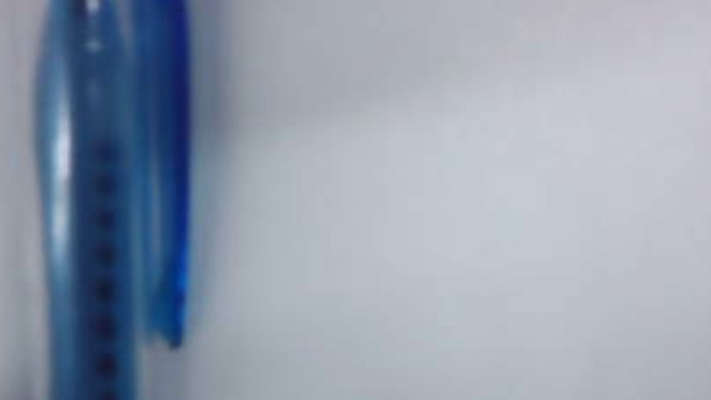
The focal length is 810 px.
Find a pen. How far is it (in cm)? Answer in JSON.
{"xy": [112, 84], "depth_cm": 8.1}
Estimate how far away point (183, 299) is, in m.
0.094
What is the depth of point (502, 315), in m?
0.097
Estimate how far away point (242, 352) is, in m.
0.099
